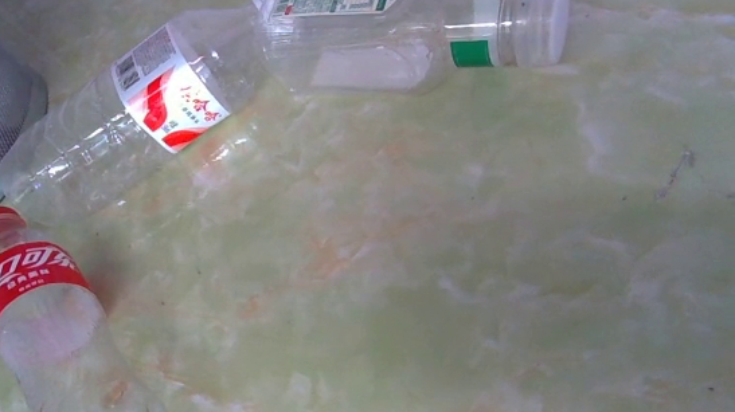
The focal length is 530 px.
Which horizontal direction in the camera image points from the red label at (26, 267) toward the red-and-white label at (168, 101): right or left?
right
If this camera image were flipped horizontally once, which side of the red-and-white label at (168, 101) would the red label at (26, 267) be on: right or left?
right
